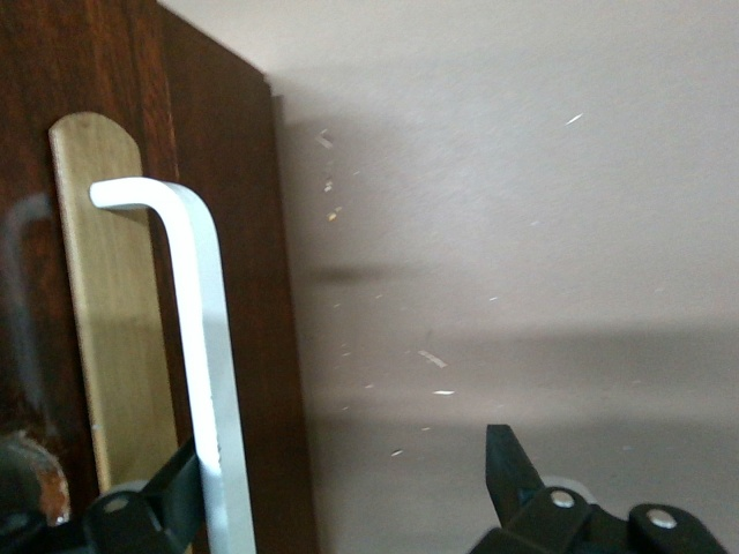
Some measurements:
So how far away from us is pixel (450,194) in this picture, in metres? Round it. Number only.
=> 0.25
Ranking pixel (132,418) and pixel (218,140) by distance from the camera, which comes out farther?
=> pixel (218,140)
How far does pixel (284,208) sit from pixel (334,536), in metres? Round it. Number only.
=> 0.21
I'd like the distance from the camera to pixel (662,511). Answer in metres. Round it. Number only.
=> 0.10
Which sits closer to the camera, pixel (334,536) or pixel (191,427), in this frame?
=> pixel (191,427)
